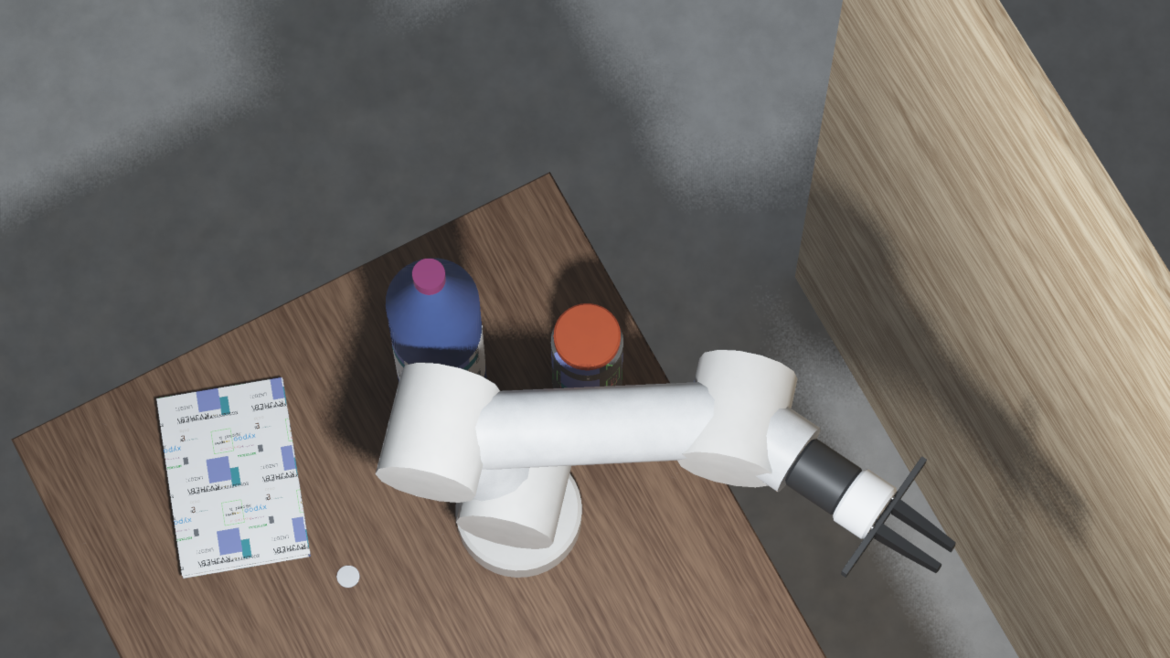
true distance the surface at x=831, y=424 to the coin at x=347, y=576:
1.0 m
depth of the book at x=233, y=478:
3.3 m
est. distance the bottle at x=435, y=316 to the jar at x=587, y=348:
0.2 m
